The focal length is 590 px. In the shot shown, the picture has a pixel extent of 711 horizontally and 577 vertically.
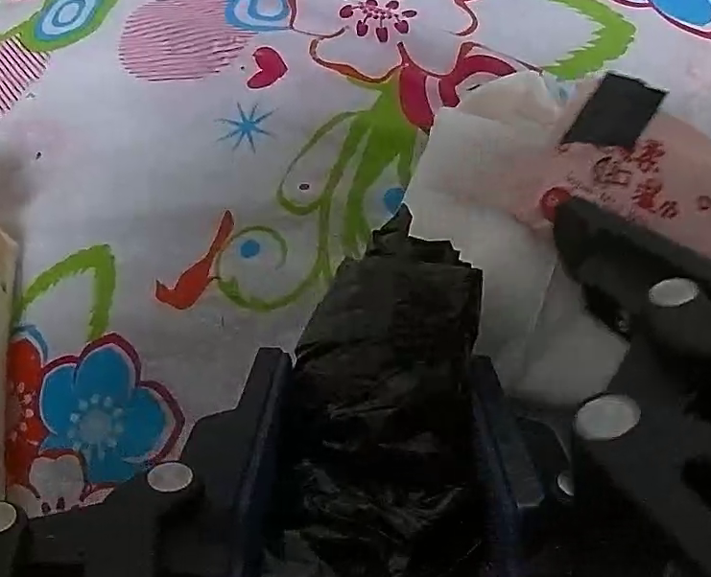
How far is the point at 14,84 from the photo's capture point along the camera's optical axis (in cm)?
19.9

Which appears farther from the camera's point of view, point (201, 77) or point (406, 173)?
point (201, 77)

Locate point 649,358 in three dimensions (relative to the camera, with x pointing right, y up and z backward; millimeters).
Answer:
(40, -11, -74)

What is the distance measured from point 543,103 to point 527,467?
96 mm

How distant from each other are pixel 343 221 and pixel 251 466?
8.6cm

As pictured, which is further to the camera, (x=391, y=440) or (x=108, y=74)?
(x=108, y=74)

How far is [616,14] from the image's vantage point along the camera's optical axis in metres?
0.191

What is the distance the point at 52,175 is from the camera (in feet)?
0.568

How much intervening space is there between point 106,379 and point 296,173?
0.254 feet

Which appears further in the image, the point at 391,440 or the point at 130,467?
the point at 130,467

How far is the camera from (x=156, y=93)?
18.6 cm

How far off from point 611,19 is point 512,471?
0.183m

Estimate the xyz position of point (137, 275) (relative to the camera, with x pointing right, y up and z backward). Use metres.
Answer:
(-0.059, 0.003, -0.154)

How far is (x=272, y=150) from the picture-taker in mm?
170

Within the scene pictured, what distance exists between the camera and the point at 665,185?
11.0 centimetres

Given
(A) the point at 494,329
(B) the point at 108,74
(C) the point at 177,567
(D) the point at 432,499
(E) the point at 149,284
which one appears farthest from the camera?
(B) the point at 108,74

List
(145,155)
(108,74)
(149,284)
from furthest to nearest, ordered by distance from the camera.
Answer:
(108,74)
(145,155)
(149,284)

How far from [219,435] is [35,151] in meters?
0.143

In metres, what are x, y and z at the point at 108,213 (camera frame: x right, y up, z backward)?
(-0.073, 0.021, -0.164)

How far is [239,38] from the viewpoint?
0.643 feet

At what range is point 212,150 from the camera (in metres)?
0.172

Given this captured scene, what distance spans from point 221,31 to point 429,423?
0.545 ft

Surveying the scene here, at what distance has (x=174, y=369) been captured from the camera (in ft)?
0.461
